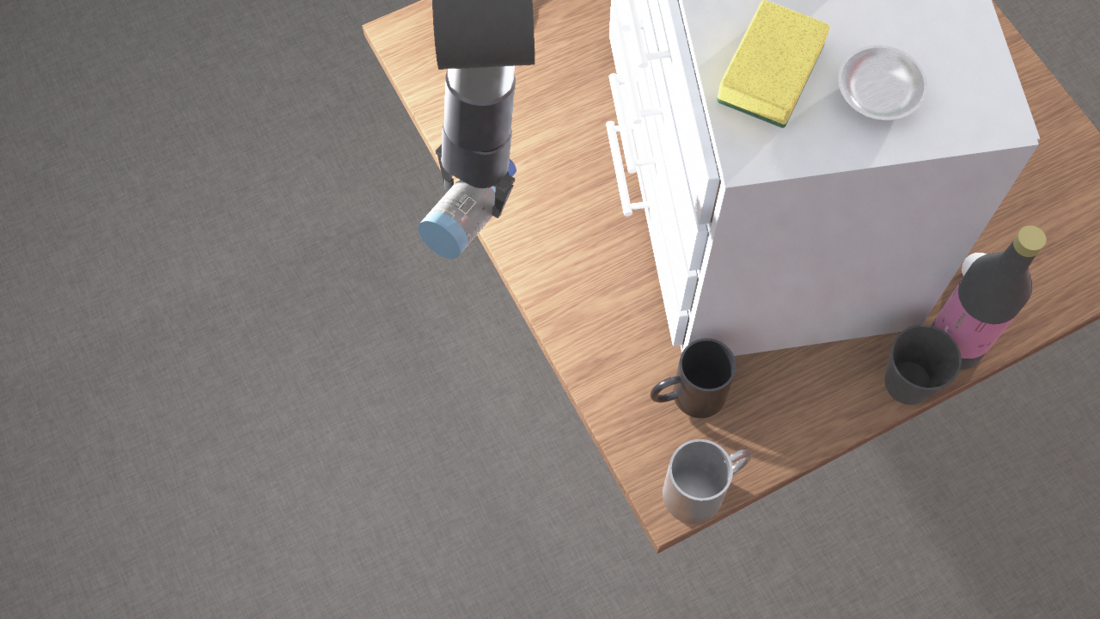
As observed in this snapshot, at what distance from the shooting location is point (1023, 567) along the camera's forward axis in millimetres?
2471

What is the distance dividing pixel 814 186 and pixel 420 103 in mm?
734

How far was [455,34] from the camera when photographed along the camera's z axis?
112.7 cm

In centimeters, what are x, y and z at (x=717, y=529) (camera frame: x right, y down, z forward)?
(31.9, 41.9, 250.5)

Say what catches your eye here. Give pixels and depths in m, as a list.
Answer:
- cup (921,364): 1.682 m
- mug (699,480): 1.628 m

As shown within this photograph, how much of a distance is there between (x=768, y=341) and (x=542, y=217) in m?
0.350

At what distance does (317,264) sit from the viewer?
2.735m

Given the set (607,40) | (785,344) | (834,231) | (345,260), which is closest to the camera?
(834,231)

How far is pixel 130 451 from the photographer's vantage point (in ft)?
8.446

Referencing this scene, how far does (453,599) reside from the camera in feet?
8.052

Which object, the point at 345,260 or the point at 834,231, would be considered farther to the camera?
the point at 345,260

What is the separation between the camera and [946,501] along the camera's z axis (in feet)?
8.279

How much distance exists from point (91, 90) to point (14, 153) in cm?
21.6

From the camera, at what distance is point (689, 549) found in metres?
2.489

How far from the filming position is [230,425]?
2.594 meters

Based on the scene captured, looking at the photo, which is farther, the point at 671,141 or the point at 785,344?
the point at 785,344

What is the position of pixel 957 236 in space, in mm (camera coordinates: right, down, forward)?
(453, -81, 1460)

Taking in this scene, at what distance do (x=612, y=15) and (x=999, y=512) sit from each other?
51.55 inches
